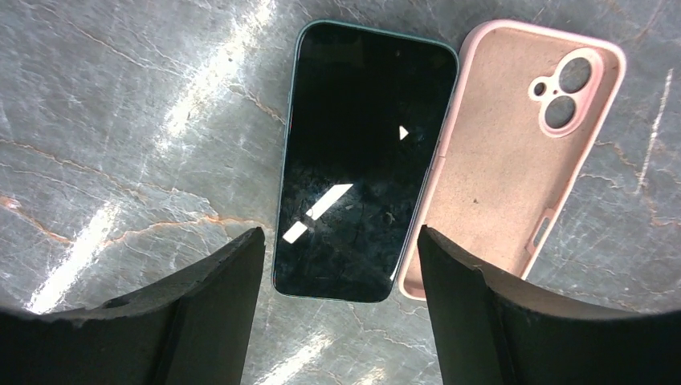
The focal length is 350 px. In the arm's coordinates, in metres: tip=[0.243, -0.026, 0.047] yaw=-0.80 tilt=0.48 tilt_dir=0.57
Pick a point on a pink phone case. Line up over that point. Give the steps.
Pink phone case: pixel (514, 152)
Where the gripper would land: (336, 206)
Gap right in the image ~ 0.094 m
Gap up in the image ~ 0.025 m
Image right, in the arm's axes = (cos(yaw), sin(yaw)) = (cos(-0.80), sin(-0.80)) = (0.697, -0.717)
Image up, in the arm's axes = (-sin(yaw), cos(yaw)) = (0.717, 0.697)
Move = gap right * image right + gap up * image up = 0.094 * (0.697, -0.717) + 0.025 * (0.717, 0.697) = (0.083, -0.050) m
Goal = tip + move = (0.243, -0.026) + (0.083, -0.050) = (0.326, -0.076) m
Length of the move = sqrt(0.083**2 + (-0.050)**2) = 0.097 m
Lined up before moving (within 0.02 m)? 0.097 >= 0.02, so no
